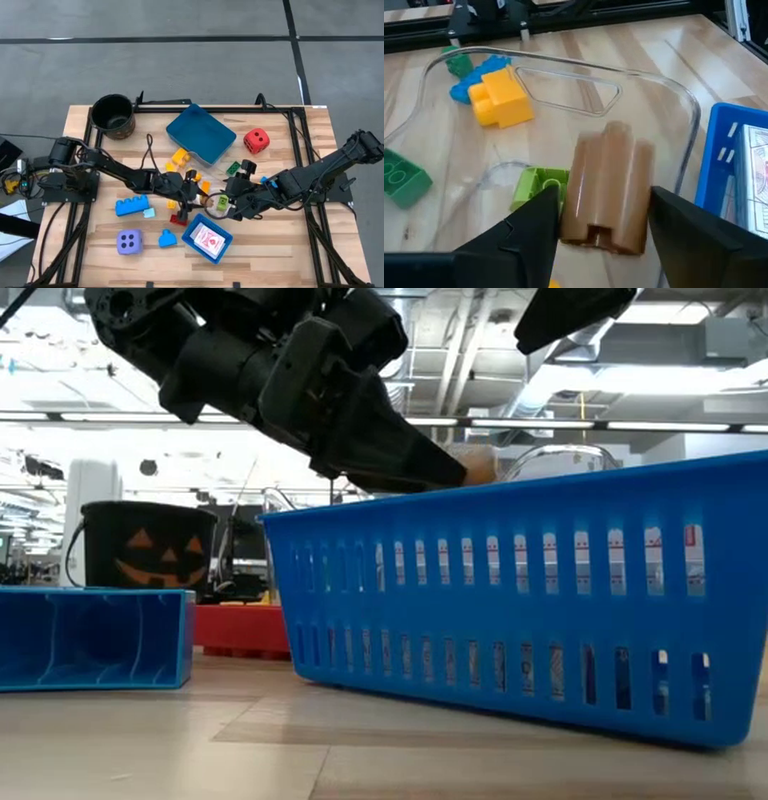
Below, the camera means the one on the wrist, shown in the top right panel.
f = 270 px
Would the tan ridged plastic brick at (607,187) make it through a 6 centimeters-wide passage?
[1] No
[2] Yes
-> 2
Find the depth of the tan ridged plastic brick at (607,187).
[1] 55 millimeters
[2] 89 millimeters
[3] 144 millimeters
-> 2
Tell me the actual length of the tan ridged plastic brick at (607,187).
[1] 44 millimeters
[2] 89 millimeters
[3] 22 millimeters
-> 1
